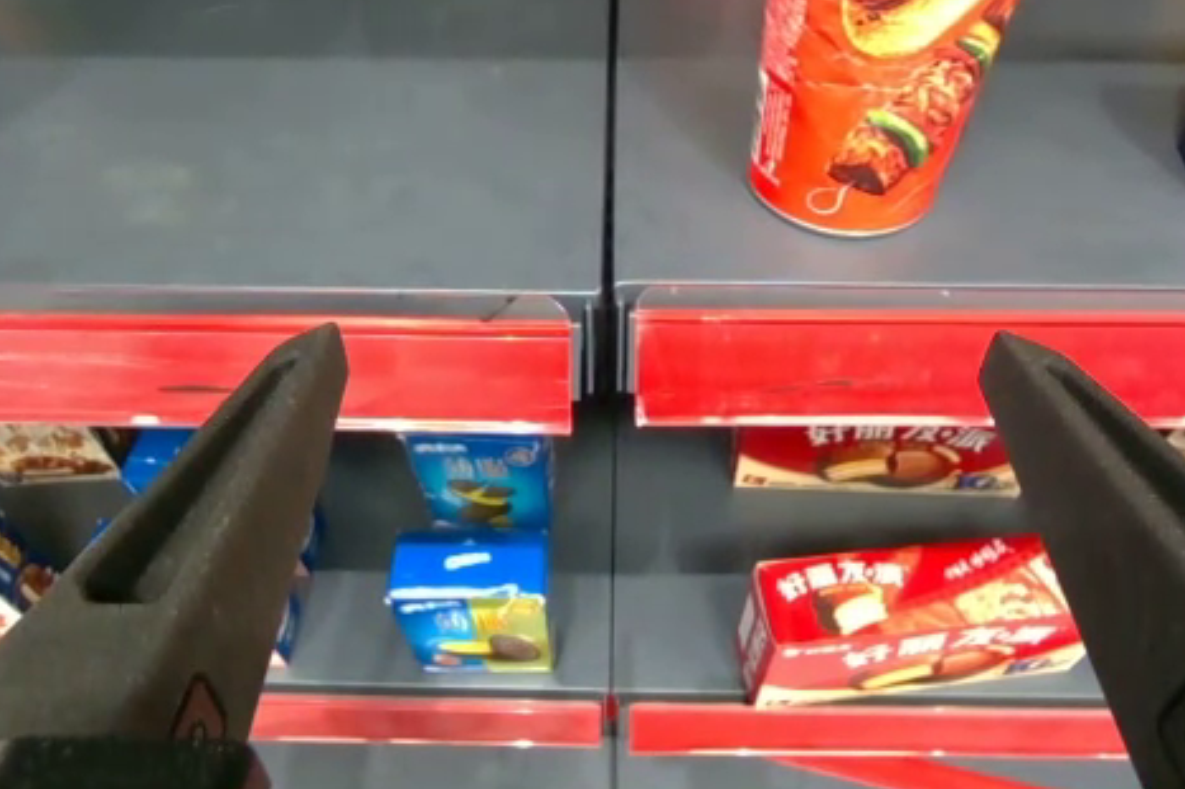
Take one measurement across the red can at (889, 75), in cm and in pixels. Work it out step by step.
Physical size ≈ 6.5 cm
Edges: (758, 64), (981, 83)
Size in the image = √((981 - 758)² + (83 - 64)²) = 224 px
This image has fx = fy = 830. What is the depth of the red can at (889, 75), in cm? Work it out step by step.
Distance from the camera = focal length × physical size / size in the image = 830 × 6.5 / 224 = 24.1 cm
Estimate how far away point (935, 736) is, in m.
0.573
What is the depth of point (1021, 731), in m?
0.570
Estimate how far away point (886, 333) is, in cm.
26.2
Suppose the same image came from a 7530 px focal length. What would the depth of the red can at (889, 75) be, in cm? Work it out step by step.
Distance from the camera = focal length × physical size / size in the image = 7530 × 6.5 / 224 = 218.5 cm
